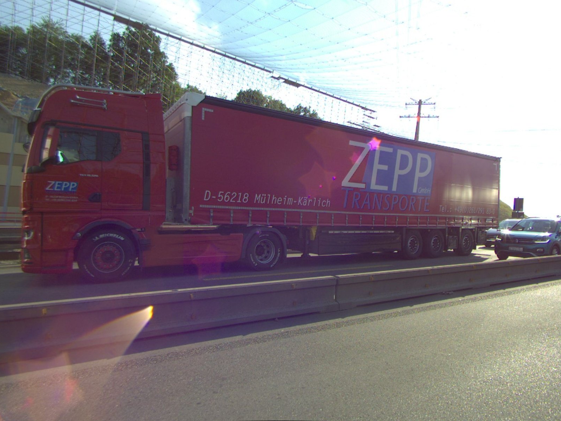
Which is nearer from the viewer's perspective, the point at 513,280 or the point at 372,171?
the point at 513,280

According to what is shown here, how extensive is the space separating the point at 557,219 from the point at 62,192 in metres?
15.2

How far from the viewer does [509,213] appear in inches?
950

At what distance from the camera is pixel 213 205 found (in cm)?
811

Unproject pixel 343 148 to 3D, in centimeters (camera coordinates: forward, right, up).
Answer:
(1019, 185, 177)

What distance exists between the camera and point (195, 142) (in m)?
7.82

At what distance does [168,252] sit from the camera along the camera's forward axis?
24.6 ft

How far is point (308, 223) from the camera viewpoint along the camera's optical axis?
9.63 meters

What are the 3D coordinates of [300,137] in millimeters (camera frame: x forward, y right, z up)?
(9370, 536, 1899)

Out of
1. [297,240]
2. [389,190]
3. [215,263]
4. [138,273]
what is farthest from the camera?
[389,190]

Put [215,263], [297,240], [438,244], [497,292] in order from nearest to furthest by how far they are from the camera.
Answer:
[497,292] < [215,263] < [297,240] < [438,244]

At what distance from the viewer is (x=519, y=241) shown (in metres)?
11.9

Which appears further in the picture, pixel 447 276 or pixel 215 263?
pixel 215 263

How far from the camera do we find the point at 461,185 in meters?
13.6

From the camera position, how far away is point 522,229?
12.0 m

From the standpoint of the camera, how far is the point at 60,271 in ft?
21.7

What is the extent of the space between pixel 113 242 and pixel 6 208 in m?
44.7

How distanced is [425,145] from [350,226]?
4.20m

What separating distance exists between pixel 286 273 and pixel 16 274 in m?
5.82

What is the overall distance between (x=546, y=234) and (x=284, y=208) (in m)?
9.28

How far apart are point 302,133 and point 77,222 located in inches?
226

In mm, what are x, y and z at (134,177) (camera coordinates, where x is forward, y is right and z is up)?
(7206, -3037, 657)
